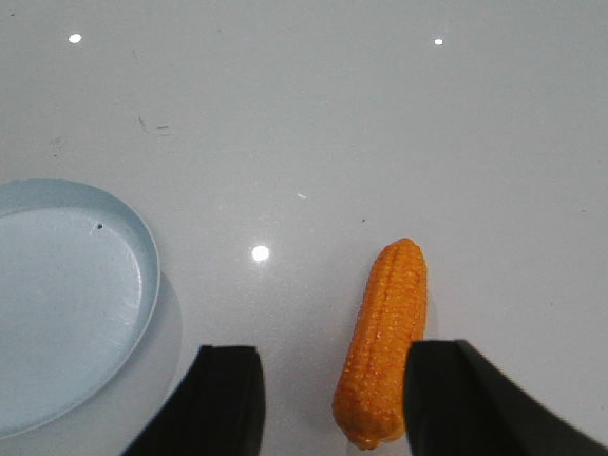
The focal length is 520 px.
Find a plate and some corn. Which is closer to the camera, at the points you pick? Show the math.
Plate: at (74, 263), depth ~ 38.4 cm
Corn: at (393, 314), depth ~ 30.8 cm
Compare the depths: 30.8 < 38.4
Closer: corn
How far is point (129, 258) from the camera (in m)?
0.385
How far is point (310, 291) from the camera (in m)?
0.364
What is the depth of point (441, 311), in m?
0.351
